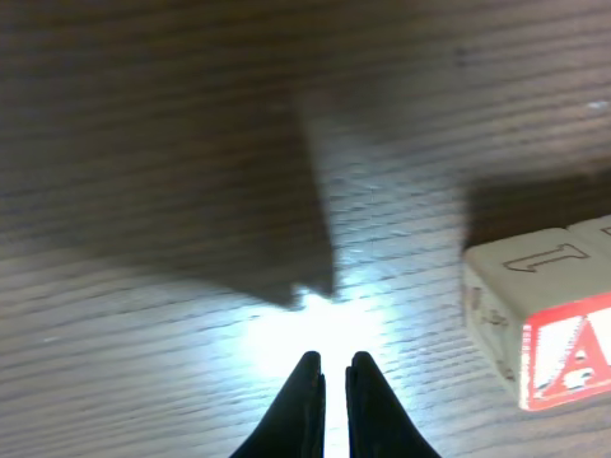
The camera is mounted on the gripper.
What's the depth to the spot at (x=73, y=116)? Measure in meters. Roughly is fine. ~0.08m
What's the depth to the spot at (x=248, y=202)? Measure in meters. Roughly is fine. ~0.09m
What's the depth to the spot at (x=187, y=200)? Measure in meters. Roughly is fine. ~0.09m
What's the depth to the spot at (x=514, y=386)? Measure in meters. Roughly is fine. ~0.09m
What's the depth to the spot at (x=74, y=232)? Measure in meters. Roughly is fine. ~0.09m
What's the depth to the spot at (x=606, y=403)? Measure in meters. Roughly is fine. ~0.14m
